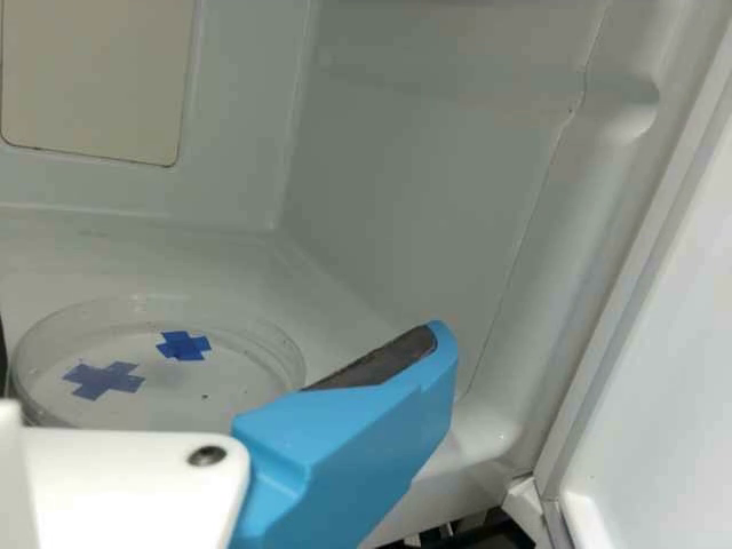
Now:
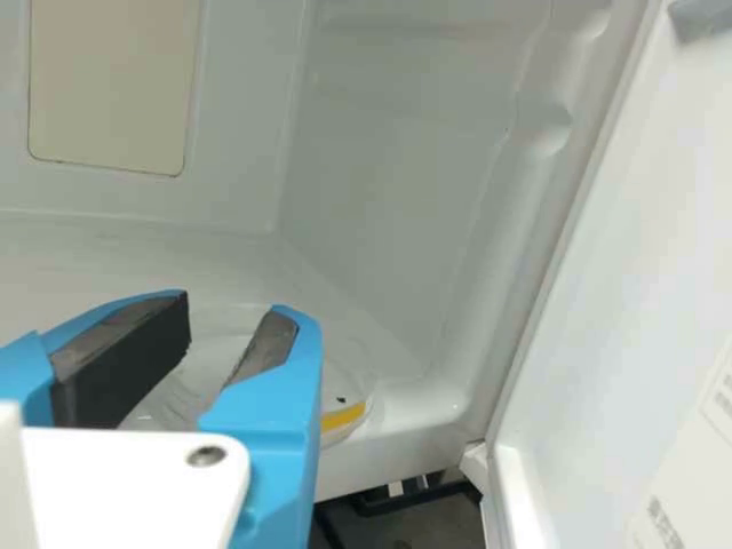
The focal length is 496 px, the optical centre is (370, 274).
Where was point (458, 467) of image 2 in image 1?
[500, 507]
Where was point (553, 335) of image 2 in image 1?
[644, 361]
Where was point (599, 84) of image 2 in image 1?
[697, 52]
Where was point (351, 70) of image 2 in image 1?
[369, 48]
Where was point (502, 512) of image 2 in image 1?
out of view
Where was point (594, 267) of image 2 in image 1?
[707, 277]
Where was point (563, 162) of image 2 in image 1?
[647, 148]
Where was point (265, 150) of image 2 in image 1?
[268, 139]
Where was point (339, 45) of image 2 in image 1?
[354, 21]
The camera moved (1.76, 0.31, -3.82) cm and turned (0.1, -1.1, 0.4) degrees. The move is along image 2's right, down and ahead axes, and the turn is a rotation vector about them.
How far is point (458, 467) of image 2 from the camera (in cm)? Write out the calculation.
In image 1: (500, 507)
Lens distortion: small
Corrected for the turn = (500, 507) rotated by (-0.1, 1.1, -0.4) degrees = (512, 508)
Parallax in x = 512 - 458 = 54 px
Pixels from centre = 512 - 370 = 142 px
Depth = (focal length · move right - pixels from centre · move ahead) / parallax = (496 · 1.76 - 142 · (-3.82)) / 54 = (872.96 - (-542.44)) / 54 = 1415.4 / 54 = 26.2 cm
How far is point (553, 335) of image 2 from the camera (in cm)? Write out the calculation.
In image 1: (644, 361)
Lens distortion: small
Corrected for the turn = (644, 361) rotated by (-0.1, 1.1, -0.4) degrees = (657, 361)
Parallax in x = 657 - 553 = 104 px
Pixels from centre = 657 - 370 = 287 px
Depth = (focal length · move right - pixels from centre · move ahead) / parallax = (496 · 1.76 - 287 · (-3.82)) / 104 = (872.96 - (-1096.34)) / 104 = 1969.3 / 104 = 18.9 cm
